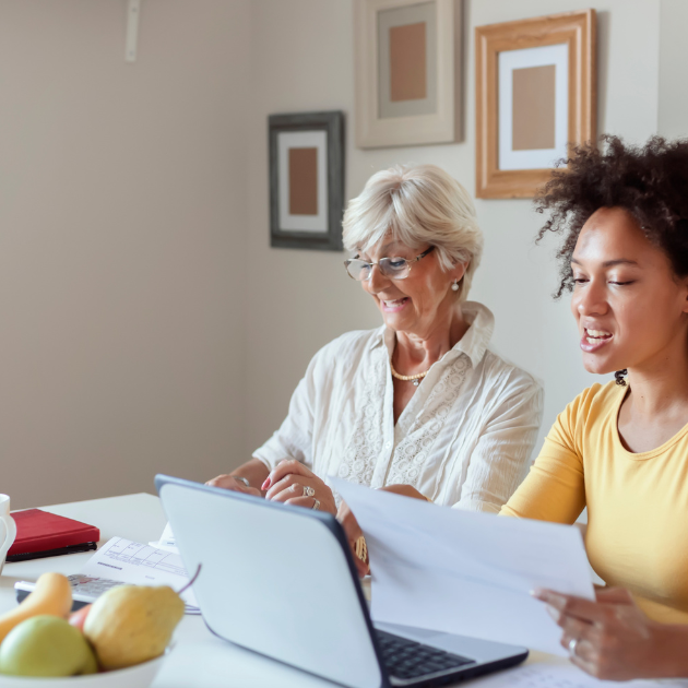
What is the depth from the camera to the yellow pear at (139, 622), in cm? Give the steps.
Opposite edges: (82, 625), (177, 625)
True size parallel to the image plane ≈ 8.1 cm
Size in pixels = 177 - 82 = 95 px
Focal length ≈ 1030 px
Distance = focal length · true size / size in pixels = 1030 · 8.1 / 95 = 87.8 cm
